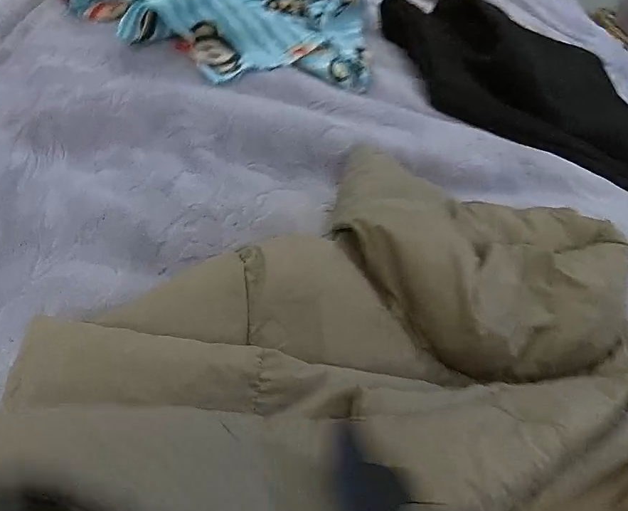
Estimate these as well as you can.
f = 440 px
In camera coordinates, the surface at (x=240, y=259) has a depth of 21.4 centimetres.
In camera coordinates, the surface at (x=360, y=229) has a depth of 23.7 centimetres.
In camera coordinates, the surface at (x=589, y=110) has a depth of 49.6 centimetres.
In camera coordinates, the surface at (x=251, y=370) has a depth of 17.8 centimetres.
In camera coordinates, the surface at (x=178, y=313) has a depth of 19.3 centimetres.
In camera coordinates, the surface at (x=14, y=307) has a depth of 19.9 centimetres.
